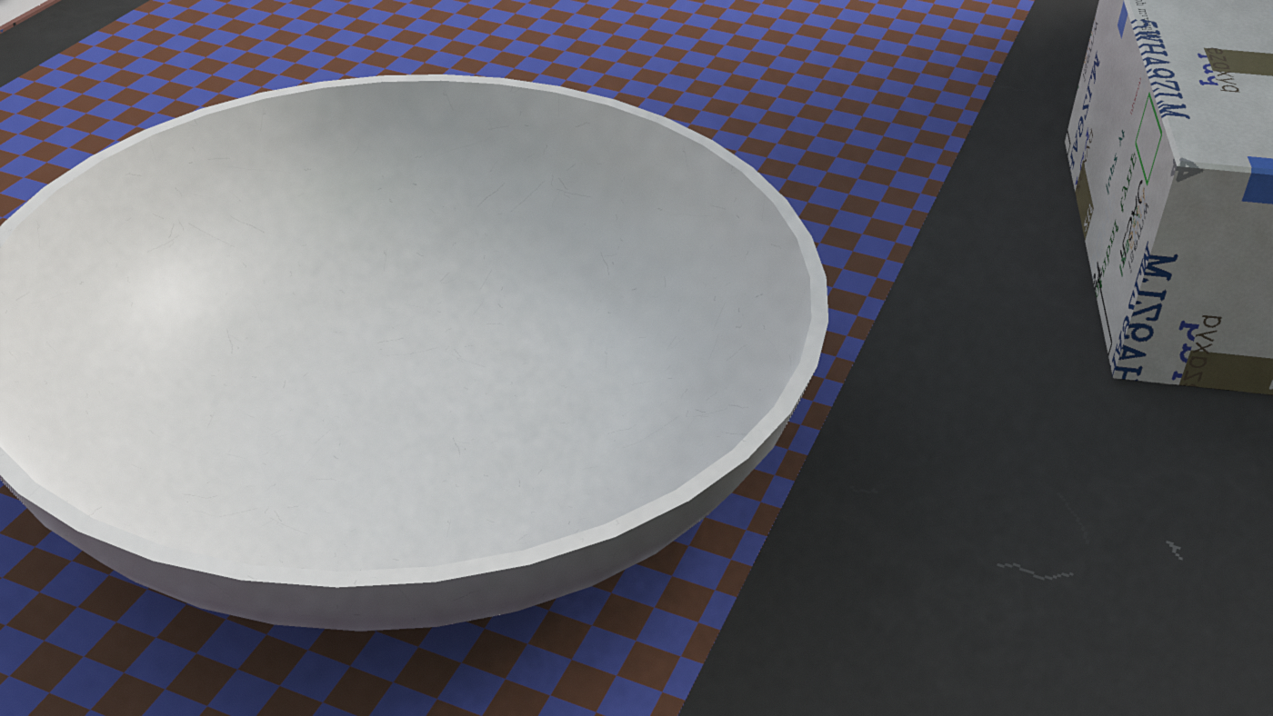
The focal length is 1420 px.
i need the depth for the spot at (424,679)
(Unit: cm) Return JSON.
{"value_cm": 23.8}
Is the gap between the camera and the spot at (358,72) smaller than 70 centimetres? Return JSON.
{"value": true}
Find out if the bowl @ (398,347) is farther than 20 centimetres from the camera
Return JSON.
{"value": true}
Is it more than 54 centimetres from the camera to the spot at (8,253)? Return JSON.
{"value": false}
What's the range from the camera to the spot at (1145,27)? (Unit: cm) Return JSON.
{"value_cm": 32.1}
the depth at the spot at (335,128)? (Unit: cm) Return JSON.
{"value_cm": 31.7}
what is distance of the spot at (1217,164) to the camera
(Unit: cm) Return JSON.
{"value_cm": 27.3}
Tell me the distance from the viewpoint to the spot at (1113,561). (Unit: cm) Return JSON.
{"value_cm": 26.4}
